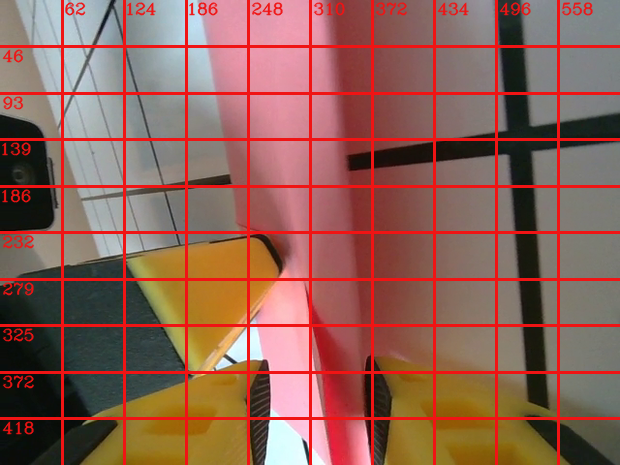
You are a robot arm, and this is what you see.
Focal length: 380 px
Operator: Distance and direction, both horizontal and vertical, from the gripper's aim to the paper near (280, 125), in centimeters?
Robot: Depth aside, aligning with the paper near (280, 125) needs a move of 1.1cm left and 5.2cm up.
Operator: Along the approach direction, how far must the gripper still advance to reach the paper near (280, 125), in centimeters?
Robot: Moving straight along its axis, the tool tip reaches the level of the paper near (280, 125) after 4.4cm.
